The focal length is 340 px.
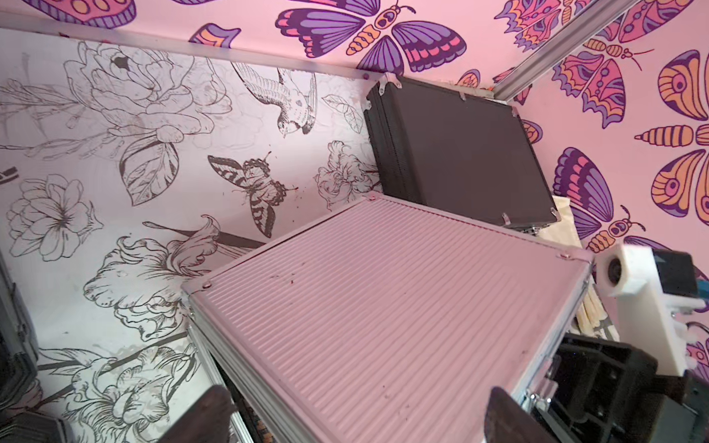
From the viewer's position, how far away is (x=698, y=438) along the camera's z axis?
171 mm

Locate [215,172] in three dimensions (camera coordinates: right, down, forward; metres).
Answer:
(-0.137, -0.046, 0.335)

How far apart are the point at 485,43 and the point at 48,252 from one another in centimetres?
63.1

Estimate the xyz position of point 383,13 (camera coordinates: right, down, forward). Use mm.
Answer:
(39, -260, 444)

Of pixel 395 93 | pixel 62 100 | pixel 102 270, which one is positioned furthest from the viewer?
pixel 395 93

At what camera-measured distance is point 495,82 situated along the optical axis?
0.699 meters

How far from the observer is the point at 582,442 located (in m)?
0.191

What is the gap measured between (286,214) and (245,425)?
182 millimetres

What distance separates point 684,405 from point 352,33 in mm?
471

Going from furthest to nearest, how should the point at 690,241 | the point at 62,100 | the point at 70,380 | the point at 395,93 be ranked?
the point at 690,241
the point at 395,93
the point at 62,100
the point at 70,380

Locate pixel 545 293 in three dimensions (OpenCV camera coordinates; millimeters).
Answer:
(114, 40, 201)

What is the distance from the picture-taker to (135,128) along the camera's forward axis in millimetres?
310

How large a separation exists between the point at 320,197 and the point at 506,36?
447mm

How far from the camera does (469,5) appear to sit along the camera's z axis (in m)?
0.481

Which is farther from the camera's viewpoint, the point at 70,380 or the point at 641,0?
the point at 641,0

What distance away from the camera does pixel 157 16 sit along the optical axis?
350 mm

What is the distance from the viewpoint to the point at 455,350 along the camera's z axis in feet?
0.548

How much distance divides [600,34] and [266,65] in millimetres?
592

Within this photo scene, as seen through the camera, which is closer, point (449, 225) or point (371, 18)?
point (449, 225)

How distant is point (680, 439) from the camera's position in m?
0.171

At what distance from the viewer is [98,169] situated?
0.284 metres

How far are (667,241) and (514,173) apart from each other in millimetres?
304

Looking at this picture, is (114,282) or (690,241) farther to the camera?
(690,241)
